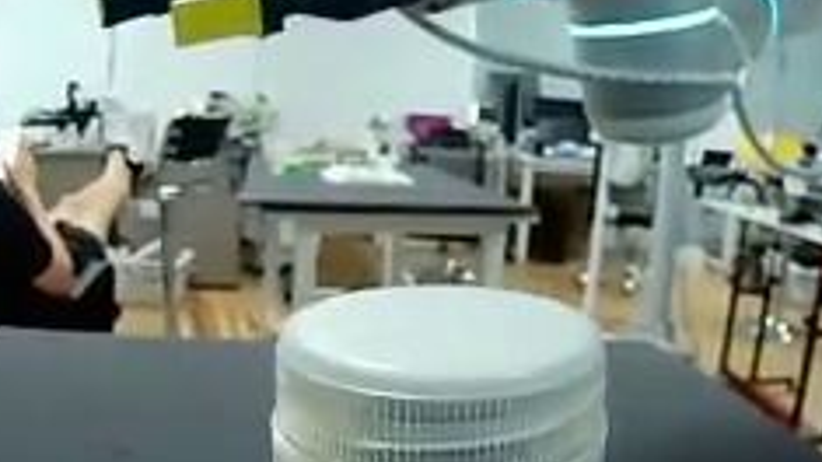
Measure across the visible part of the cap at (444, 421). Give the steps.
True size ≈ 4.1 cm
Endpoints: (274, 413), (606, 430)
Apparent size = √((606 - 274)² + (430 - 413)²) = 332 px
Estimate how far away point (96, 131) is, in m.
3.506
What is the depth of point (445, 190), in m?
1.849
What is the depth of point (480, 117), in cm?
431.4
